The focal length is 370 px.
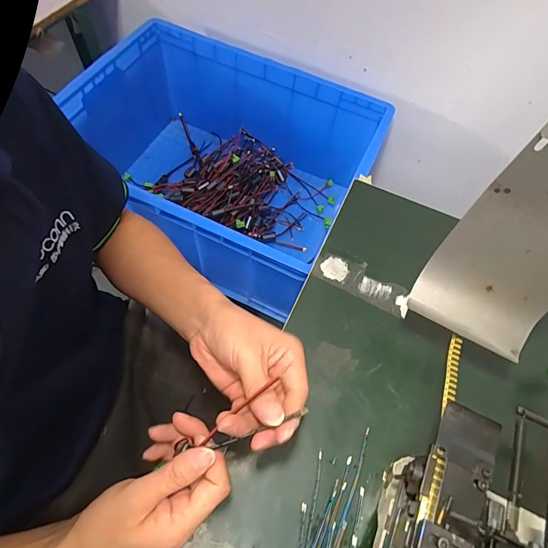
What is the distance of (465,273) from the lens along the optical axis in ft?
1.205

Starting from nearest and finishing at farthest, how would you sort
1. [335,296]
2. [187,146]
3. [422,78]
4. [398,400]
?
[398,400], [335,296], [422,78], [187,146]

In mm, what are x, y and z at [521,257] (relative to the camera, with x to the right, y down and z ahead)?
(225, -15, 338)

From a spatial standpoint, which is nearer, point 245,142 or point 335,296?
point 335,296

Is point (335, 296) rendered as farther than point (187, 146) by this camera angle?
No

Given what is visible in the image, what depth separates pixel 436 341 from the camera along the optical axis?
1.447 feet

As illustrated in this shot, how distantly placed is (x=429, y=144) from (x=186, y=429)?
72.9cm

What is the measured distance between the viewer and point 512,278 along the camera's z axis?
1.158 feet

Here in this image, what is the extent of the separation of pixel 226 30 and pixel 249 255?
514 mm

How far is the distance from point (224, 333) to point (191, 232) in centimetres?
28.8

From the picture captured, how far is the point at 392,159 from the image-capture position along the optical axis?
842mm

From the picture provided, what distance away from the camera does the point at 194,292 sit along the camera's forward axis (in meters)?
0.383

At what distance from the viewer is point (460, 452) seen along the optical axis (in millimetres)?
305

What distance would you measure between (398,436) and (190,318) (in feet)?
0.824

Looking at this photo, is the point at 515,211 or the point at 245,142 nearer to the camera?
the point at 515,211

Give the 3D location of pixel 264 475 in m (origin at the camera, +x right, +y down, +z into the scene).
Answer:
(-0.010, 0.199, 0.368)

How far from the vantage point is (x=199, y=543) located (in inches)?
13.18

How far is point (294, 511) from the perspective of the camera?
35.3 centimetres

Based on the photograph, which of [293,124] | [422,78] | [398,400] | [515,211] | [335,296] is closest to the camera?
[515,211]

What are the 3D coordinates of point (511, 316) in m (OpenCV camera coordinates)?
(0.236, 0.042, 0.369)

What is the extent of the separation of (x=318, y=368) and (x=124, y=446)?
288mm

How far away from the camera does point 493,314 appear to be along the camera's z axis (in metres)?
0.371

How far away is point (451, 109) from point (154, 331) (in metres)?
0.663
